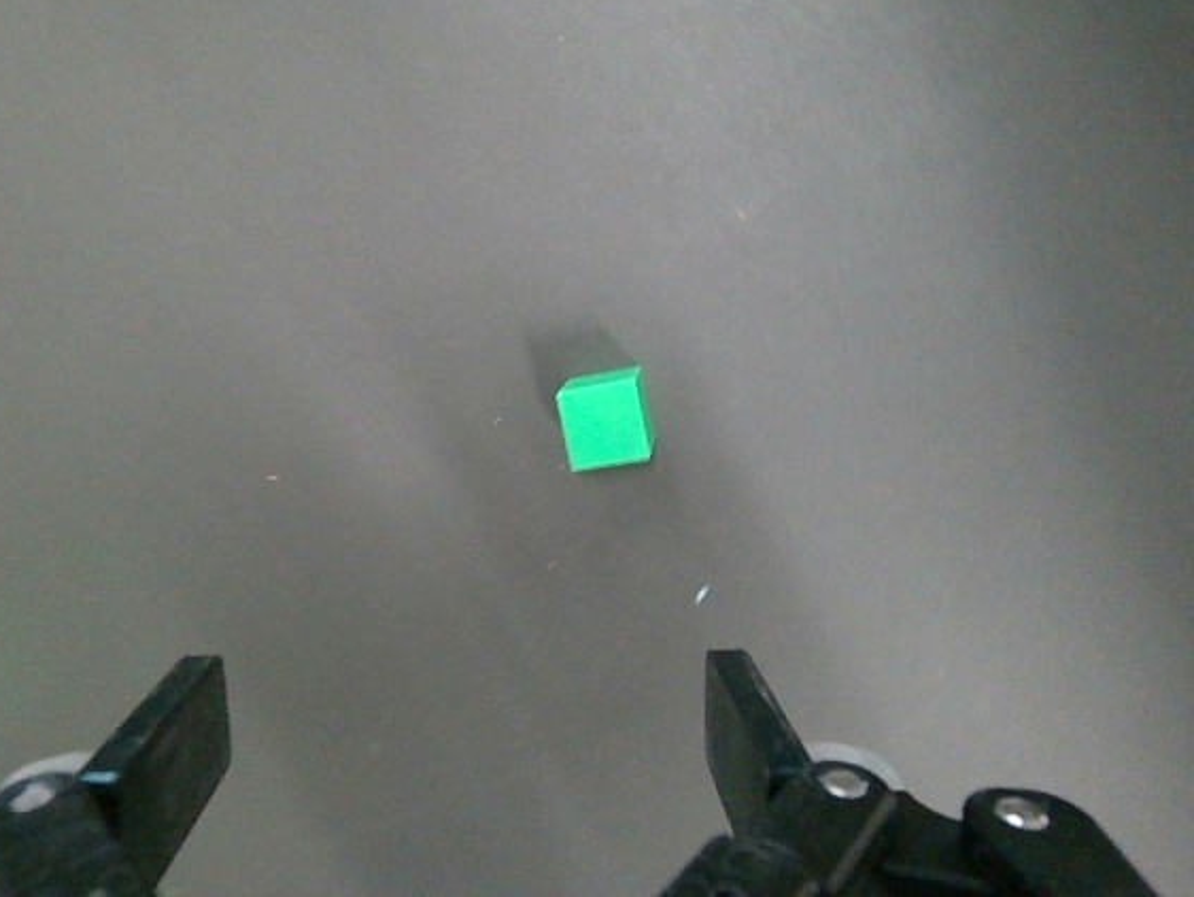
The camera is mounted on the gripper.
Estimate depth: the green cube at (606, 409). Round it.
35 cm
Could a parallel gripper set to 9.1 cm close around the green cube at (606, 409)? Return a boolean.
true
